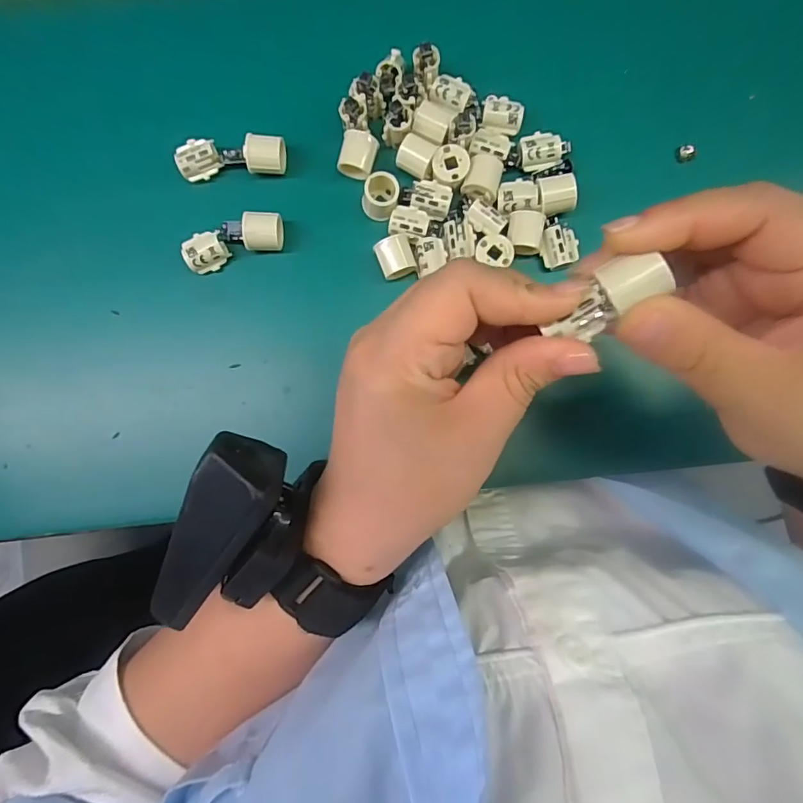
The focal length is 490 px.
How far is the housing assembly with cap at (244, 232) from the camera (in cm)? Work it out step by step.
Edge pixels: (181, 257), (283, 225)
Physical span ≈ 5.9 cm
Apparent span = √((283 - 181)² + (257 - 225)²) = 107 px
Depth = focal length · physical span / apparent span = 490 · 5.9 / 107 = 27.0 cm
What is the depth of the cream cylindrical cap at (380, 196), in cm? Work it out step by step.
Edge pixels: (380, 171), (380, 221)
Physical span ≈ 2.8 cm
Apparent span = 221 - 171 = 50 px
Depth = focal length · physical span / apparent span = 490 · 2.8 / 50 = 27.4 cm
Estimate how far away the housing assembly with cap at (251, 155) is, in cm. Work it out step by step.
Edge pixels: (175, 163), (287, 152)
Physical span ≈ 6.2 cm
Apparent span = √((287 - 175)² + (163 - 152)²) = 113 px
Depth = focal length · physical span / apparent span = 490 · 6.2 / 113 = 26.9 cm
